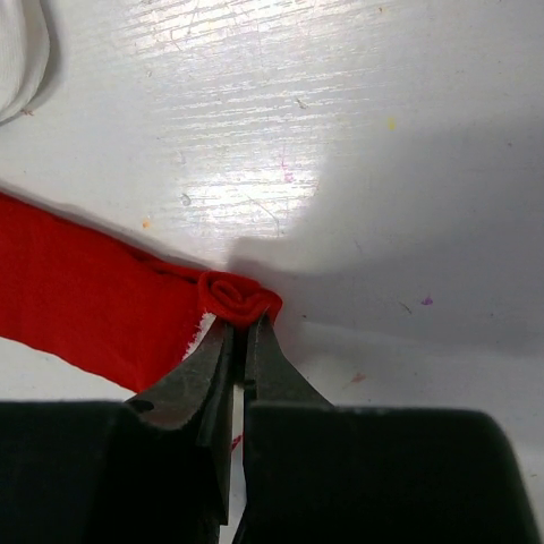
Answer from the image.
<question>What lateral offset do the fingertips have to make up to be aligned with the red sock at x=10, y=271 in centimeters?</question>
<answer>10.3 left</answer>
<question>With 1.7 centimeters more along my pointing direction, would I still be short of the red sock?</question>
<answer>Yes</answer>
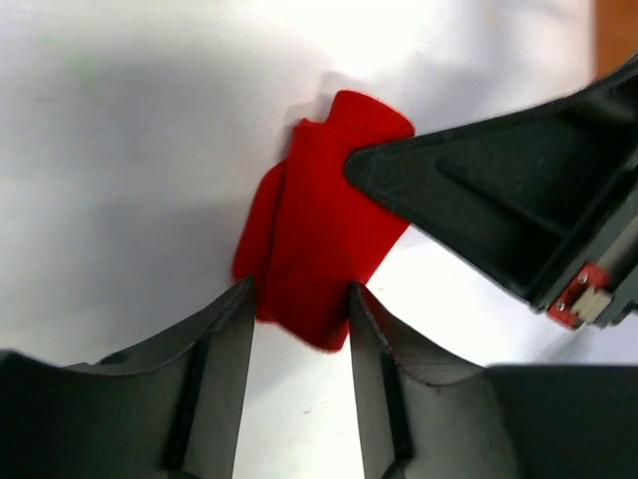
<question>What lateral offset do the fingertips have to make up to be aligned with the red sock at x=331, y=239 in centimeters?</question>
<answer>1.1 right</answer>
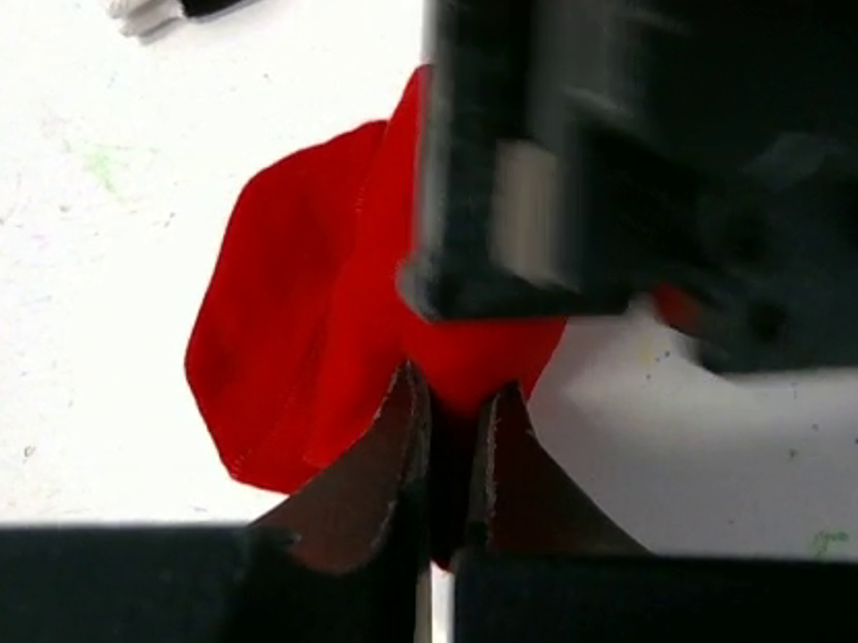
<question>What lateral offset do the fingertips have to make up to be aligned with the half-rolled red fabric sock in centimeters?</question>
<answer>3.5 left</answer>
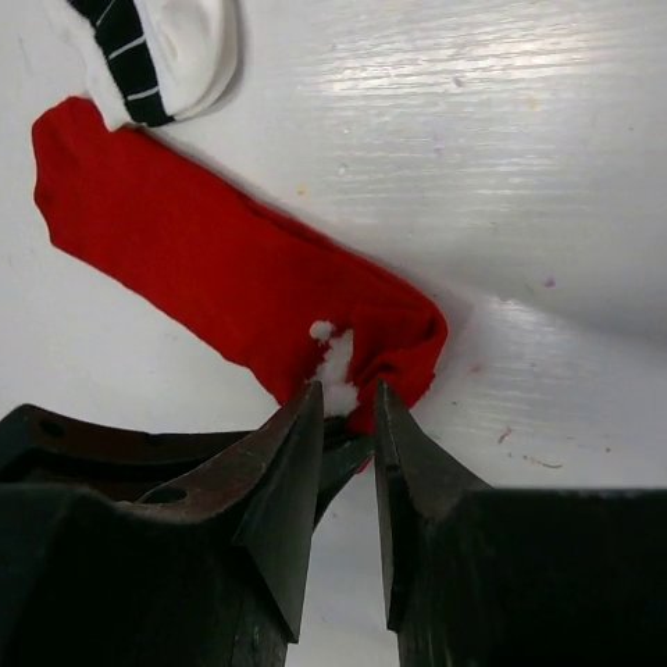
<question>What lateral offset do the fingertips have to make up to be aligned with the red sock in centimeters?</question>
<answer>4.8 left</answer>
